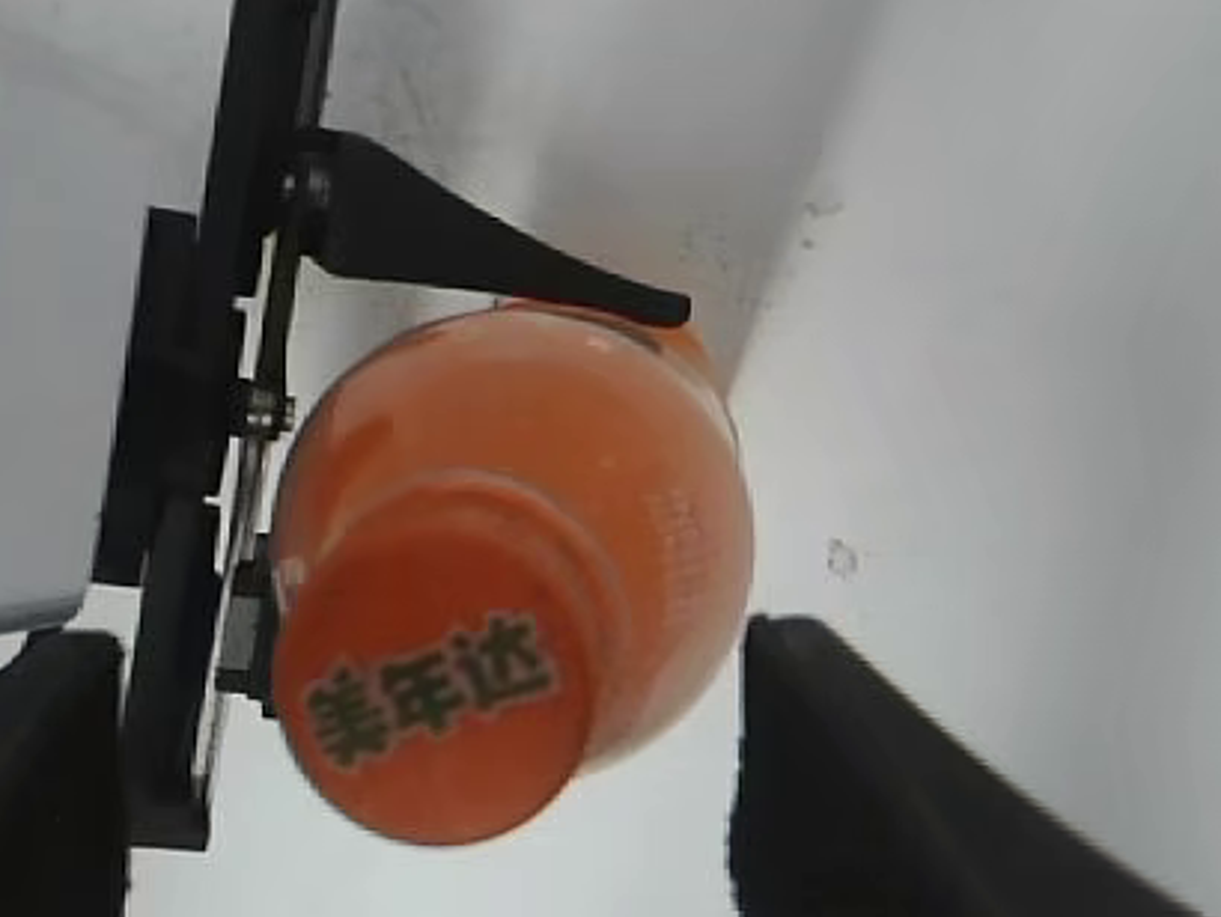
breadth of the orange cap ... 2.9 centimetres.
the orange cap range from camera ... 12.5 centimetres.
